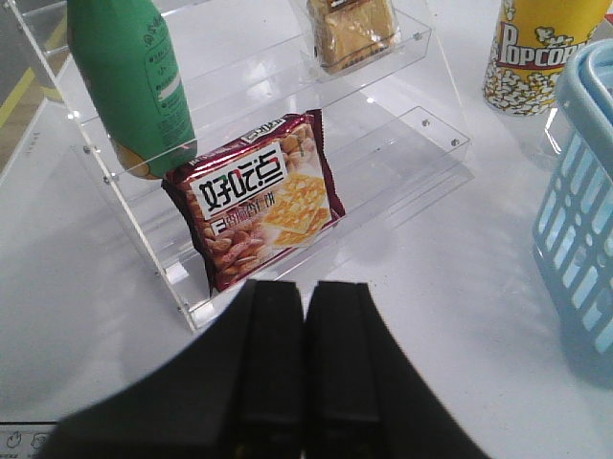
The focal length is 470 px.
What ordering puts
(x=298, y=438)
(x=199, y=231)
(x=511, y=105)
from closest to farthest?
1. (x=298, y=438)
2. (x=199, y=231)
3. (x=511, y=105)

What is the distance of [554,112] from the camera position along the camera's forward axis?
58.5 centimetres

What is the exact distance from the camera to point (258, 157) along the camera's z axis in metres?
0.37

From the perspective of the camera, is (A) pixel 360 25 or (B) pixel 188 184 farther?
(A) pixel 360 25

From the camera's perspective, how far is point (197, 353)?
0.08 meters

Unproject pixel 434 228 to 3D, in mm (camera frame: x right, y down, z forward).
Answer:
(128, 20, 474)

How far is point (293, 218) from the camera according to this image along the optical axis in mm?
420

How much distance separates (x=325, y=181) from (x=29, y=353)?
11.52 inches

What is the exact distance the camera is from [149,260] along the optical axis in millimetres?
458

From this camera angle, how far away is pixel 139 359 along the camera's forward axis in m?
0.39

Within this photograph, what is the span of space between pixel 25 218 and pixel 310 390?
51.0cm

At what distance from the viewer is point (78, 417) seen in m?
0.06

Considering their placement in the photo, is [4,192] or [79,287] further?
[4,192]

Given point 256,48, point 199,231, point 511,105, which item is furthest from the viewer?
point 256,48

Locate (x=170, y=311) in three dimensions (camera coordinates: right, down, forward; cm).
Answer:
(-12.3, 9.2, 42.1)

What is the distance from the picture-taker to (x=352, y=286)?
0.369 feet

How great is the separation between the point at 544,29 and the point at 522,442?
15.58 inches

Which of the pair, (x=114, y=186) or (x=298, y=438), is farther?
(x=114, y=186)

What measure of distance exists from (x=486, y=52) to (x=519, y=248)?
34.8 centimetres

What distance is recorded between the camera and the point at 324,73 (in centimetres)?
45.0

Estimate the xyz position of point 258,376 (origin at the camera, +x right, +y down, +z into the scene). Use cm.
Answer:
(-0.8, 2.8, 7.9)

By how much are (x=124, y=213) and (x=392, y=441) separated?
1.573 ft

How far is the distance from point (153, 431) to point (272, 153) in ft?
1.07
